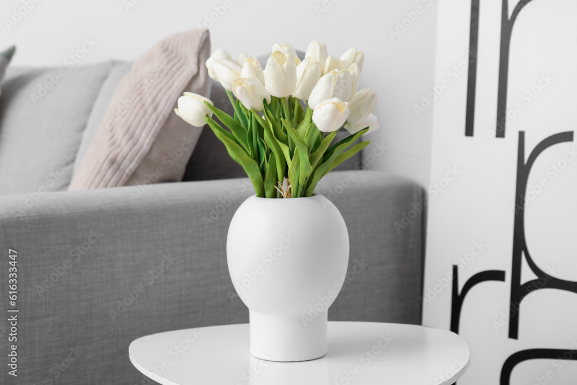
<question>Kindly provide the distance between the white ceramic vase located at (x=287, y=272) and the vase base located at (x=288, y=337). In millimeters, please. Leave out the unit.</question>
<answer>106</answer>
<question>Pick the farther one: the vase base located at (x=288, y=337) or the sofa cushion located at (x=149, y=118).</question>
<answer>sofa cushion</answer>
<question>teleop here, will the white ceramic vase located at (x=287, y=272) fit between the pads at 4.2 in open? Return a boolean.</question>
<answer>false</answer>
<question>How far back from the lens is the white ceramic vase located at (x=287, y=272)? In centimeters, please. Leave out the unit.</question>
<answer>124.8</answer>
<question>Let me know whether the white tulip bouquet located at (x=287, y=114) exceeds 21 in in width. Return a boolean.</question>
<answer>false</answer>
